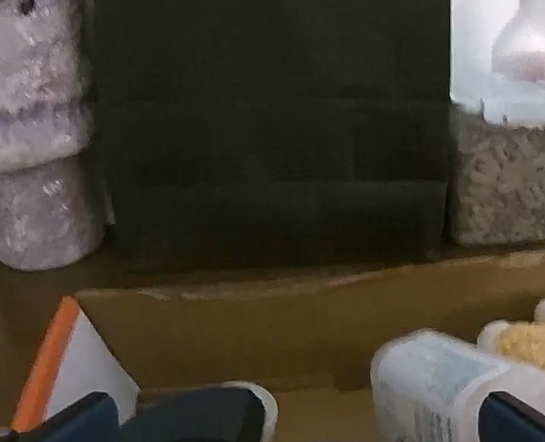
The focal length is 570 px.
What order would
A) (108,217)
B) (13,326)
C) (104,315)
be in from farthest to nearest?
1. (108,217)
2. (13,326)
3. (104,315)

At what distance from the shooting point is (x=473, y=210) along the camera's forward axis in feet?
1.42

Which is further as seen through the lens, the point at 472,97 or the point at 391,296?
the point at 472,97

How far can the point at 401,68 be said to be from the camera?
0.38 meters

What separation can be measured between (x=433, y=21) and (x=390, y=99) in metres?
0.06

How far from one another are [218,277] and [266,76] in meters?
0.16

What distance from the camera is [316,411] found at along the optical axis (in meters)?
0.29

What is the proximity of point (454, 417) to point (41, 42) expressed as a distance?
0.37 metres

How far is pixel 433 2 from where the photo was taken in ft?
1.17

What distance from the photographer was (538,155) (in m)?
0.41

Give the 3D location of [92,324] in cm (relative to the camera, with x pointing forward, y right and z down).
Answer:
(27.7, -9.3, 5.2)

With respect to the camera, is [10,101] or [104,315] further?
[10,101]

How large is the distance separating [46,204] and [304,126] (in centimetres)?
21.7

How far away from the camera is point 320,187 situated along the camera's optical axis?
42.0cm

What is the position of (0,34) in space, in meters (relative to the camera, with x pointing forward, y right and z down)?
(0.364, -0.198, -0.138)

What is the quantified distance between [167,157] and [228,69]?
0.08 meters

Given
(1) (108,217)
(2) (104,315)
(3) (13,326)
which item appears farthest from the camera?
(1) (108,217)

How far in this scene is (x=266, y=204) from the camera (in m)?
0.42

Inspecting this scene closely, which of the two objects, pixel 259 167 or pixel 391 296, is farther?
pixel 259 167

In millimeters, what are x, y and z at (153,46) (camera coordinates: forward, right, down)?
(383, -85, -124)

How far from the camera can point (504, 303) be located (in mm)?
291

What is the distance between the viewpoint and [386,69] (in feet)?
1.25

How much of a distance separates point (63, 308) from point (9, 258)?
23.1 cm
